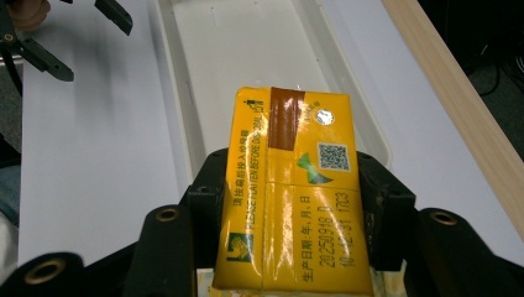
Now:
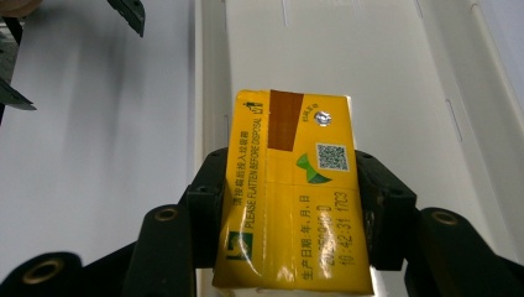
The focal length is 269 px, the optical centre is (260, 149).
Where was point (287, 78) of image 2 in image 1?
[222, 57]
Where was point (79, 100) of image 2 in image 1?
[82, 86]
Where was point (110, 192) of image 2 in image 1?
[119, 137]
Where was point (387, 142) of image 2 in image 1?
[286, 86]
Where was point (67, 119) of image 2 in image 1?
[75, 98]
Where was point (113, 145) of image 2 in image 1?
[114, 110]
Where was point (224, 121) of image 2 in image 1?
[187, 86]
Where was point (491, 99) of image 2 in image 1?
[334, 54]
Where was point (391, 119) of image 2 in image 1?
[287, 73]
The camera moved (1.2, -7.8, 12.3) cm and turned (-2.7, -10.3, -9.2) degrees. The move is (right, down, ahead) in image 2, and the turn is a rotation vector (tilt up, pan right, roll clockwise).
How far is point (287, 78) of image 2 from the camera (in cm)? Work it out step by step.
Same point in image 1: (222, 57)
Lens distortion: small
With the camera's turn undone = (222, 57) rotated by (2.7, 10.3, 9.2) degrees = (287, 42)
Shift in y = 42 − 78 = -36 px
Pixels from centre = 42 − 149 = -107 px
Depth = (focal length × move down − pixels from centre × move ahead) / shift = (269 × (-7.8) − (-107) × 12.3) / (-36) = (-2098.2 − (-1316.1)) / (-36) = -782.1 / (-36) = 21.7 cm
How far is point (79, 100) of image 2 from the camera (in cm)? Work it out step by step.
Same point in image 1: (82, 86)
Lens distortion: small
With the camera's turn undone = (82, 86) rotated by (2.7, 10.3, 9.2) degrees = (155, 57)
Shift in x = 155 − 79 = 76 px
Pixels from centre = 155 − 260 = -105 px
Depth = (focal length × move right − pixels from centre × move ahead) / shift = (269 × 1.2 − (-105) × 12.3) / 76 = (322.8 − (-1291.5)) / 76 = 1614.3 / 76 = 21.2 cm
